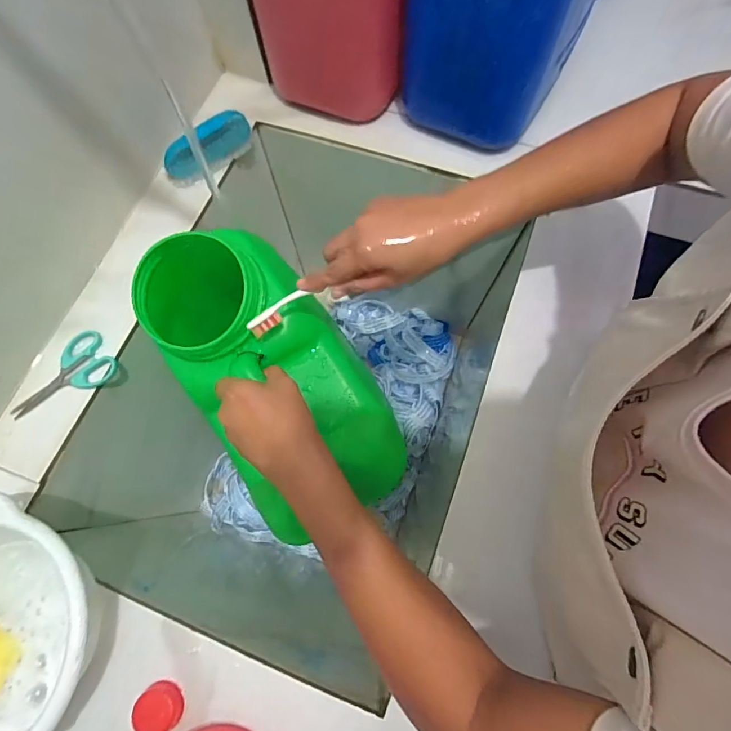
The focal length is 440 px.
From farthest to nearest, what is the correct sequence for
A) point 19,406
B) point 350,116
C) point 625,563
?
point 350,116
point 19,406
point 625,563

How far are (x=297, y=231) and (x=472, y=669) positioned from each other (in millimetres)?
737

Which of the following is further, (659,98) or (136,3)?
(136,3)

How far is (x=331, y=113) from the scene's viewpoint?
59.1cm

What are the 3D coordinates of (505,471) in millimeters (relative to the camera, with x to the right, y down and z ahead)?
(140, 106, 439)

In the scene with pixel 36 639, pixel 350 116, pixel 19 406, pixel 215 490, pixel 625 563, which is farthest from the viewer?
pixel 215 490

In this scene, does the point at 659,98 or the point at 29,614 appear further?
the point at 29,614

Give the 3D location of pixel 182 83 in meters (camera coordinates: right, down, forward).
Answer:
(-0.238, -0.368, 0.578)

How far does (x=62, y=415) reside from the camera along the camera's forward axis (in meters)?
0.488

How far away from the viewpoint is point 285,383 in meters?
0.385

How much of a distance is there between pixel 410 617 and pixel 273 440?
0.529ft

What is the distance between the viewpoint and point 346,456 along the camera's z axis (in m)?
0.404

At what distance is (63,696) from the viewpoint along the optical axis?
0.339 m

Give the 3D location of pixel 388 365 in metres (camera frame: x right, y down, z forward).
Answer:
(0.047, 0.000, 0.906)

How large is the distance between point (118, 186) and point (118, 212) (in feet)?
0.105

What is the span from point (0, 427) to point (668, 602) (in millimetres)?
620

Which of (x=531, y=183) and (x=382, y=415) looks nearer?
(x=531, y=183)

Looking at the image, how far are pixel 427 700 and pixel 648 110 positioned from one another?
0.471 meters

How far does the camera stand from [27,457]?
0.480 meters

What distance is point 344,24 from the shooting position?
0.450 metres

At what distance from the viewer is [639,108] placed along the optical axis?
0.363 meters

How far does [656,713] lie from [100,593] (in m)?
0.460

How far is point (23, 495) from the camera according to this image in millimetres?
466
